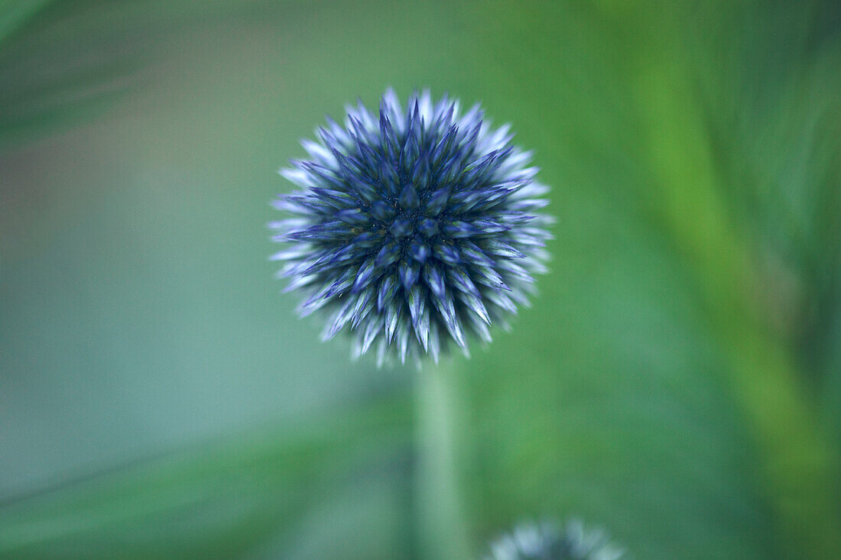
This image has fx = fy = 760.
Q1. the flower stem near [439, 467] how wide
Use cm.
A1. 0.7 cm

Q2. Does a 2 cm opening suffice to grasp the purple-blue floret near [413, 228] across its width?
A: Yes
B: No
A2. B

Q3. Quick one: depth of the flower stem near [439, 467]?
A: 3.2 cm
B: 1.6 cm
C: 13.0 cm
D: 6.4 cm
A3. C

